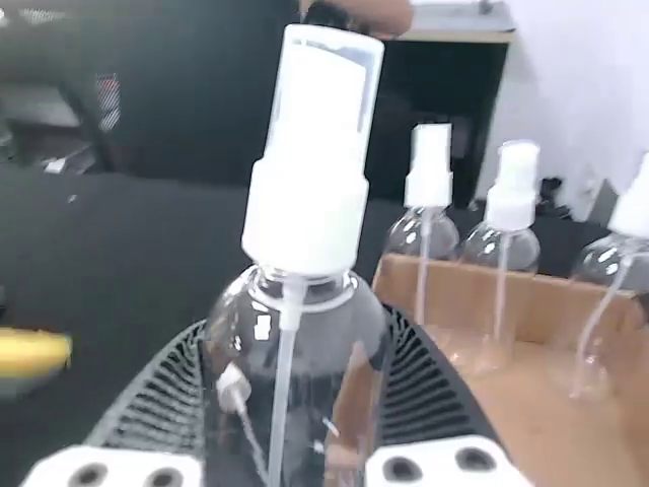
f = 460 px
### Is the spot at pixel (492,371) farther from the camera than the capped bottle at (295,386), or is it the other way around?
the spot at pixel (492,371)

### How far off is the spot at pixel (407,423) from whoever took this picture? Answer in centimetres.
approx. 9.1 centimetres

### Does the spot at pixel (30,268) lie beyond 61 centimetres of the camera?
no

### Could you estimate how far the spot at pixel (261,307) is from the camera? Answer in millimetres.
approx. 100 millimetres

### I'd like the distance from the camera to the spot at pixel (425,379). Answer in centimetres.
approx. 9.8 centimetres

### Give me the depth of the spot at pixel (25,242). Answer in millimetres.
approx. 383 millimetres

